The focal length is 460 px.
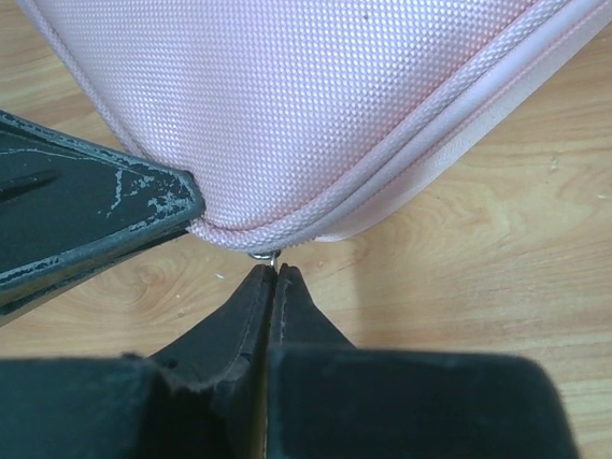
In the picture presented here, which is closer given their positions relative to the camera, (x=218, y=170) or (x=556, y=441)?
(x=556, y=441)

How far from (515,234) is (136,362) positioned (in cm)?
18.2

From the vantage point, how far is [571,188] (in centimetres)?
18.5

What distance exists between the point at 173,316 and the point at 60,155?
0.131m

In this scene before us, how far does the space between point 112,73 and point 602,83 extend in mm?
182

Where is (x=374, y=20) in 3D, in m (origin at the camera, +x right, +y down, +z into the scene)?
(0.016, -0.047, 0.104)

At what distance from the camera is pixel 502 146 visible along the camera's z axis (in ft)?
0.631

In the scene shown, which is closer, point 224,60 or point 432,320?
point 224,60

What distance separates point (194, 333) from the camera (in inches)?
3.56

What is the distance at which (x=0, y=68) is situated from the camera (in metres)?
0.267

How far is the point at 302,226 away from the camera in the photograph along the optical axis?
0.378 feet

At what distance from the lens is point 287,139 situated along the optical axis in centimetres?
11.0

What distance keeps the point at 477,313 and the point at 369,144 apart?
0.114 m

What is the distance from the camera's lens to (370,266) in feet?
0.668

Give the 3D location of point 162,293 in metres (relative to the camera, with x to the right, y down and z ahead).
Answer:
(-0.072, 0.032, 0.230)

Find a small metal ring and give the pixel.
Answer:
[268, 257]

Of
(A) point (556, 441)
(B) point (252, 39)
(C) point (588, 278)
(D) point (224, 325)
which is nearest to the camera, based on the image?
(A) point (556, 441)

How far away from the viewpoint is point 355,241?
8.14 inches
